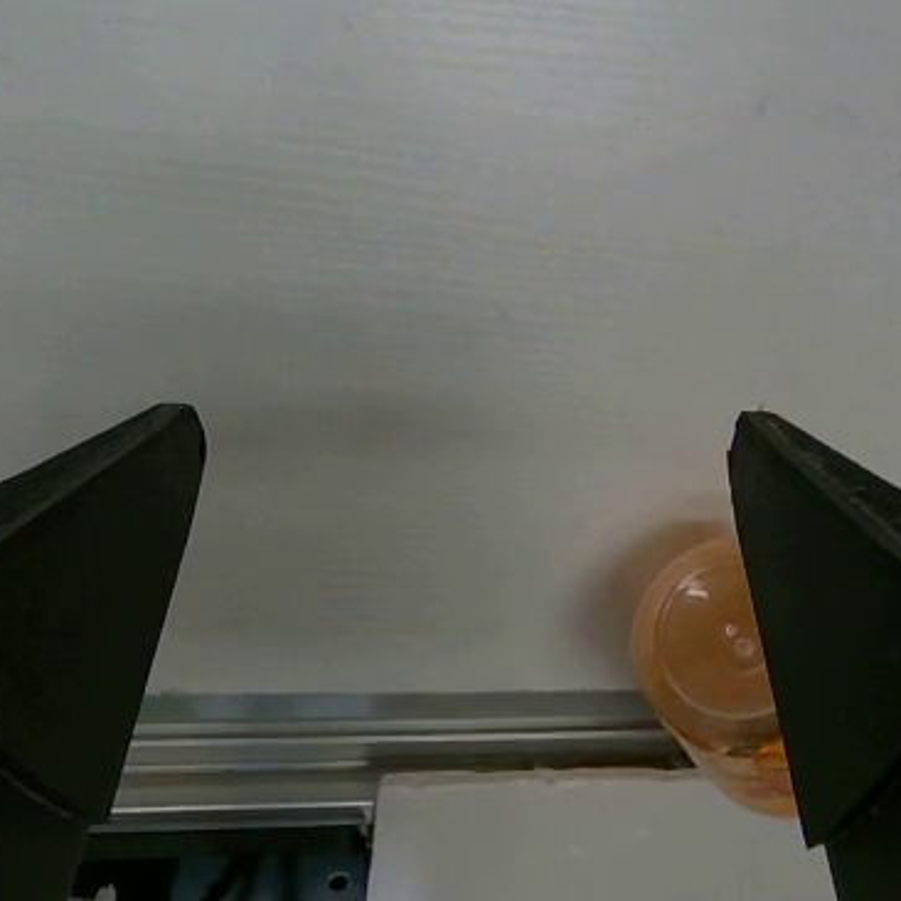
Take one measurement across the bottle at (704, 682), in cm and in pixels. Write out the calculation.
Physical span ≈ 7.2 cm
Edges: (676, 559), (731, 797)
Span in the image = √((731 − 676)² + (797 − 559)²) = 244 px
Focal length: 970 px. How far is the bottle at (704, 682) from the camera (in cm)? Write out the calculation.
Distance = focal length × physical span ÷ span in the image = 970 × 7.2 ÷ 244 = 28.6 cm
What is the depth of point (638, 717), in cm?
33.6
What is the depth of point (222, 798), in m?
0.320
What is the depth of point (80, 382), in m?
0.271
